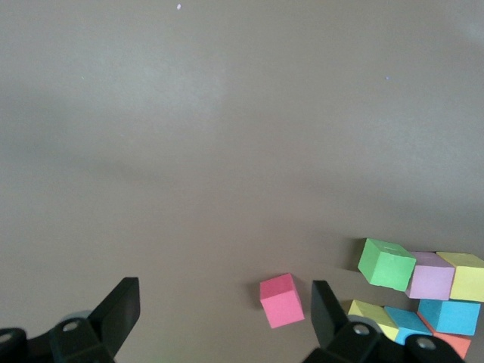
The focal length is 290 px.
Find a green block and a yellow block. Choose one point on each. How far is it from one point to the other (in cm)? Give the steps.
Green block: pixel (387, 265), depth ≈ 47.1 cm
Yellow block: pixel (467, 285), depth ≈ 46.8 cm
Offset in the image plane ≈ 13.2 cm
Depth offset = 47.1 − 46.8 = 0.3 cm
Distance = √(offset in the image plane² + depth offset²) = √(13.2² + 0.3²) = 13.2 cm
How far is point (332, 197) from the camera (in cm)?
52.0
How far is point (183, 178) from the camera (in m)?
0.53
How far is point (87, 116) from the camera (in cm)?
52.2
